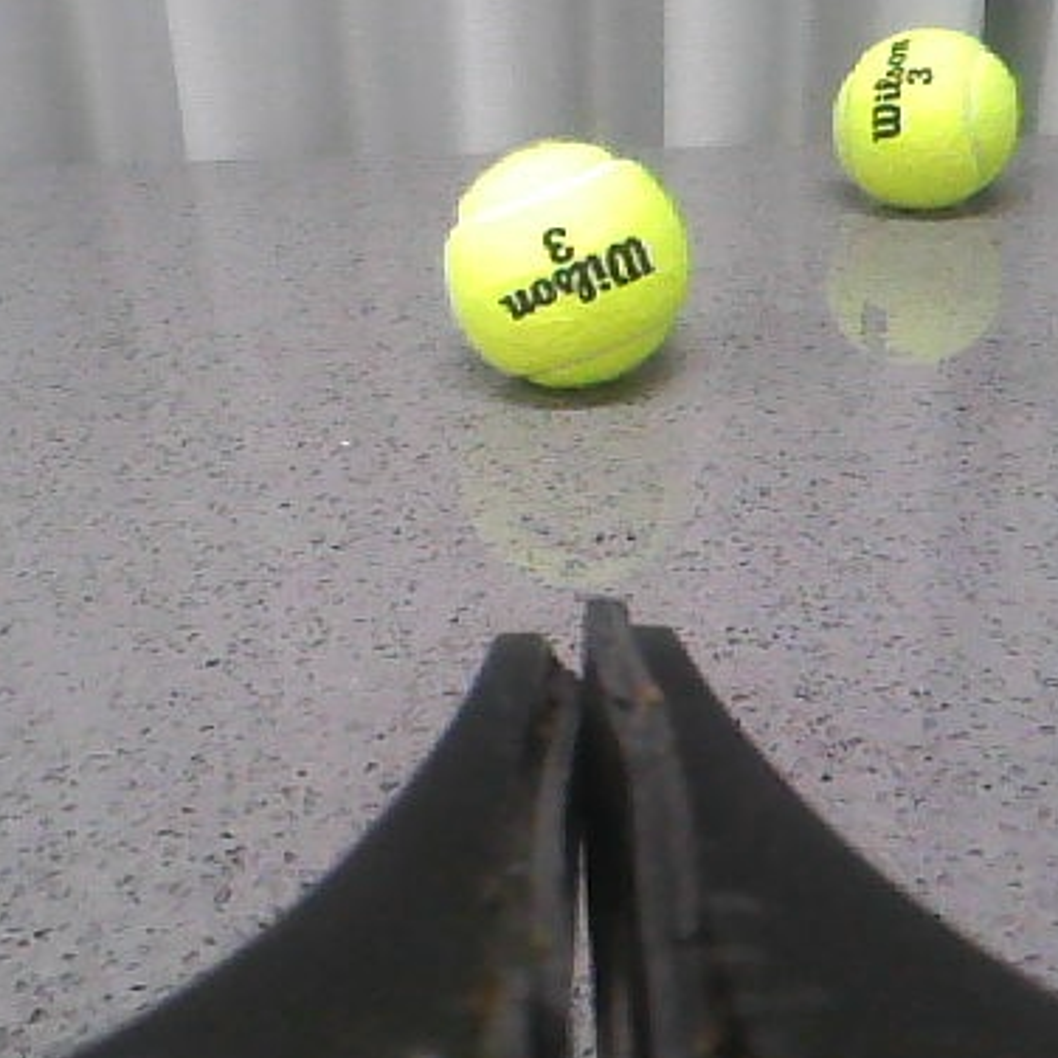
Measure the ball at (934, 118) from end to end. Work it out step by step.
Real size ≈ 6.5 cm
Opposite edges: (834, 118), (1017, 118)
Size in pixels = 1017 - 834 = 183 px
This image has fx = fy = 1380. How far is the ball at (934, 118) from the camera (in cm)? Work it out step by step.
Distance = focal length * real size / size in pixels = 1380 * 6.5 / 183 = 49.0 cm
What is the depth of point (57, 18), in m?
0.643
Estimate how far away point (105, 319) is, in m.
0.456
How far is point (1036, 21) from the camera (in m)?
0.637
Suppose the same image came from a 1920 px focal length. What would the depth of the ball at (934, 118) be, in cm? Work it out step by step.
Distance = focal length * real size / size in pixels = 1920 * 6.5 / 183 = 68.2 cm
